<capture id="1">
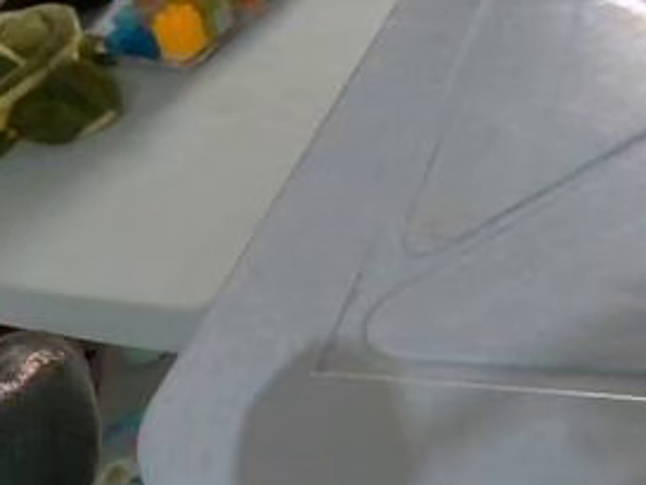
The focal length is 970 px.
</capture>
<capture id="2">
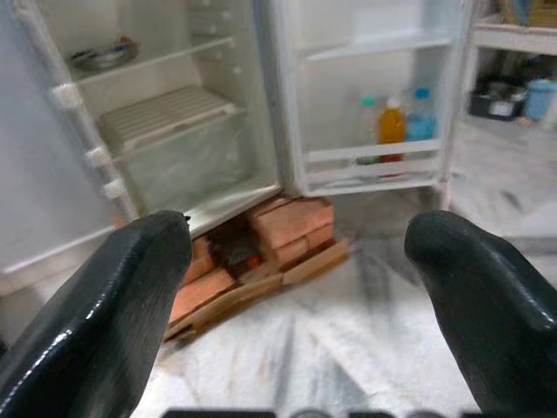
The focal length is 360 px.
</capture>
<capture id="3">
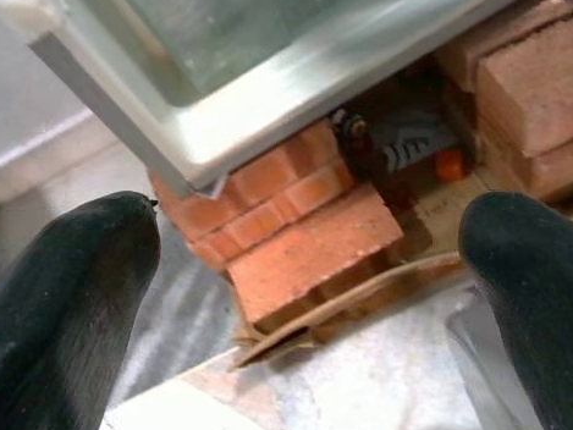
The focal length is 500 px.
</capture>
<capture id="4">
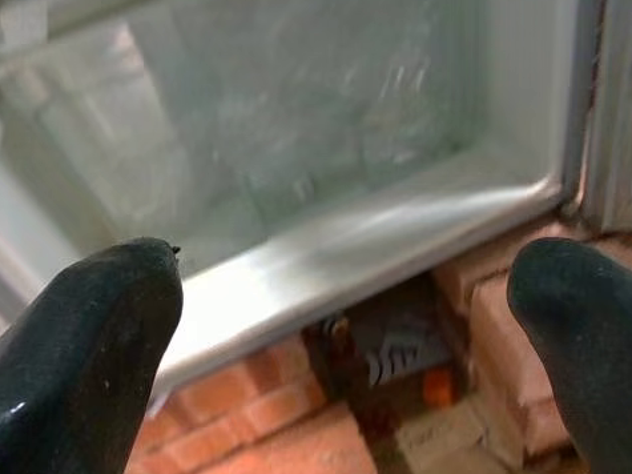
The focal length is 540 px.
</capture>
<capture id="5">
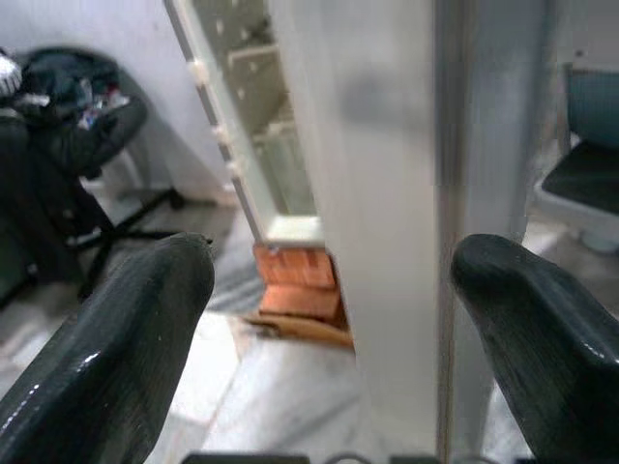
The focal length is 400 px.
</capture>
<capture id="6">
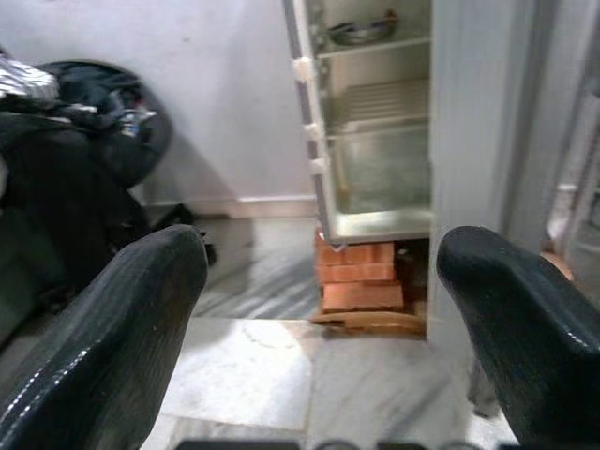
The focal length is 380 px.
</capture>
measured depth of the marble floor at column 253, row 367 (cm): 95.5
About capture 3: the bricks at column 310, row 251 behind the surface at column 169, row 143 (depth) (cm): 12.9
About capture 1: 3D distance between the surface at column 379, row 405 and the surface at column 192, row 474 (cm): 3.3
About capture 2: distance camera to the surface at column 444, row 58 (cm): 75.3
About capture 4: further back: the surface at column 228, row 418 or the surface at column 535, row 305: surface at column 228, row 418
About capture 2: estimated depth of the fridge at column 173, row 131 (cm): 86.3
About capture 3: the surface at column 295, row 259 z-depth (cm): 57.1
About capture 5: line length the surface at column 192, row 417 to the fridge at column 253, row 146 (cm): 62.3
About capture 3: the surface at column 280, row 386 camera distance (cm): 57.5
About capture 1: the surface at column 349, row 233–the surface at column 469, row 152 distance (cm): 3.7
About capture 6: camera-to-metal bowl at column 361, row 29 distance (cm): 81.1
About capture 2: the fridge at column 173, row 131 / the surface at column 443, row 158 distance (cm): 65.3
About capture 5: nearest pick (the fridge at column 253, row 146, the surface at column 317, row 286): fridge at column 253, row 146
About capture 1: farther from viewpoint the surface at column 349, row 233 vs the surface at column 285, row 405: surface at column 349, row 233
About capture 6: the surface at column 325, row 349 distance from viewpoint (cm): 95.9
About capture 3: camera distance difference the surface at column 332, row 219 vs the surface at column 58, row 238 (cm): 50.4
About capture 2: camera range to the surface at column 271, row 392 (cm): 81.5
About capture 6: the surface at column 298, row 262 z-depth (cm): 123.1
